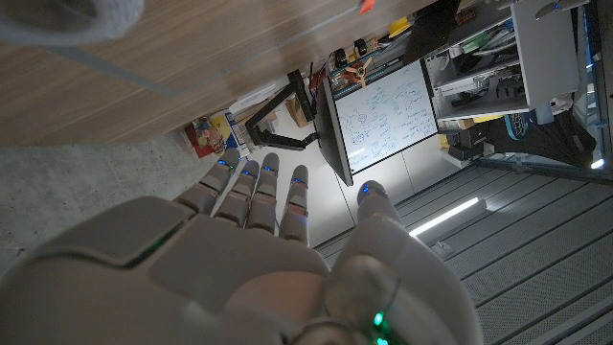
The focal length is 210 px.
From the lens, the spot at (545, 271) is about 4.4 feet away.
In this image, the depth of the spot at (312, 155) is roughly 8.1 feet.
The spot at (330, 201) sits 8.6 feet from the camera.
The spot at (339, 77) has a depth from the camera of 3.4 feet.
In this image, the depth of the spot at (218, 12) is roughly 0.9 feet.
